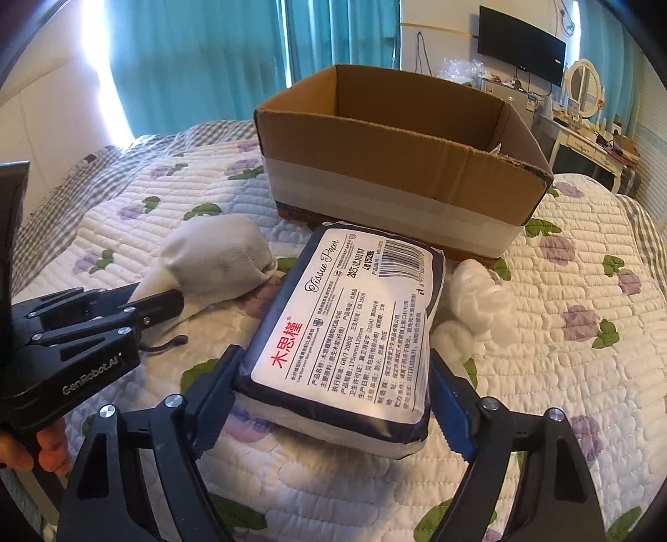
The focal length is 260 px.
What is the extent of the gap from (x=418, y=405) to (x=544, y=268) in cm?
20.7

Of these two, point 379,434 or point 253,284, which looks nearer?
point 379,434

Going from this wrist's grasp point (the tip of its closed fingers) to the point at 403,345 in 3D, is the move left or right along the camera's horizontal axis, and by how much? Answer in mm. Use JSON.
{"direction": "right", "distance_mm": 30}

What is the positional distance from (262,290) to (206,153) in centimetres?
31.2

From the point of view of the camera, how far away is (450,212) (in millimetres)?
163

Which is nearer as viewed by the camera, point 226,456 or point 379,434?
point 379,434

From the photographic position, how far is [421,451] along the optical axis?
0.12 meters

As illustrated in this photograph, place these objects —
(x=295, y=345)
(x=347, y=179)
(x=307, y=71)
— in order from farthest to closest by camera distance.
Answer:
1. (x=307, y=71)
2. (x=347, y=179)
3. (x=295, y=345)

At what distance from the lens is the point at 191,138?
0.42 metres

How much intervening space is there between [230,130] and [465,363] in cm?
53.3

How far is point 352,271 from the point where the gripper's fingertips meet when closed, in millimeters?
42

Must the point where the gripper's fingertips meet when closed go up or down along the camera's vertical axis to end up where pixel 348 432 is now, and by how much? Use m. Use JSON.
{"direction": "down", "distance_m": 0.023}

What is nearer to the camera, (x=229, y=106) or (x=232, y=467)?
(x=232, y=467)

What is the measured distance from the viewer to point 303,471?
4.25 inches

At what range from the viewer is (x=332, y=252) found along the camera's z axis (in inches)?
5.62

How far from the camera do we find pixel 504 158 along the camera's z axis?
0.12m

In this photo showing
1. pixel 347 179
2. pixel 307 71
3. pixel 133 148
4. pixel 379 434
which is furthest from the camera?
pixel 307 71

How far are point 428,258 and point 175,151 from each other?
19.59 inches

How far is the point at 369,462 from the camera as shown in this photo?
113 millimetres

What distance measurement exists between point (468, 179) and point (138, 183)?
44.1 centimetres

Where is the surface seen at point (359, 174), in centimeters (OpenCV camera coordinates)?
(1.9, -7.1, 16.4)

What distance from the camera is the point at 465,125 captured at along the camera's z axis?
244mm

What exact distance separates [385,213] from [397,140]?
61 mm

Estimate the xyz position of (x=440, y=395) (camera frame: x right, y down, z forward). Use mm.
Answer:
(42, 45, 86)

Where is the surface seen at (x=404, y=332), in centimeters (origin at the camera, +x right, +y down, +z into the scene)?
(3.2, 2.4, 11.1)

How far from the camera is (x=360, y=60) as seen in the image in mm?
1437

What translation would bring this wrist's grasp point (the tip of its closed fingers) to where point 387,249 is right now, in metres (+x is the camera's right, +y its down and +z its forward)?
(0.031, -0.054, 0.017)
